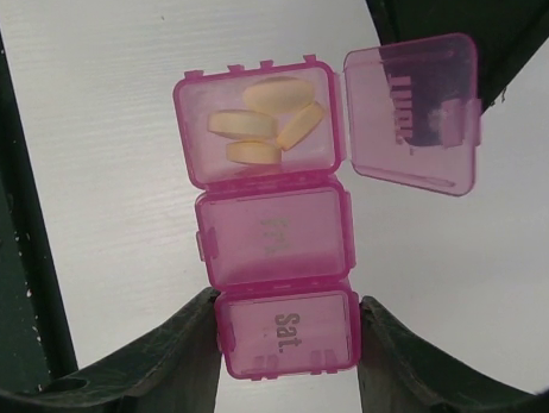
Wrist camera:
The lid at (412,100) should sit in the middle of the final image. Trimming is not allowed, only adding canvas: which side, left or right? right
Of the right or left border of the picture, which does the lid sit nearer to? right
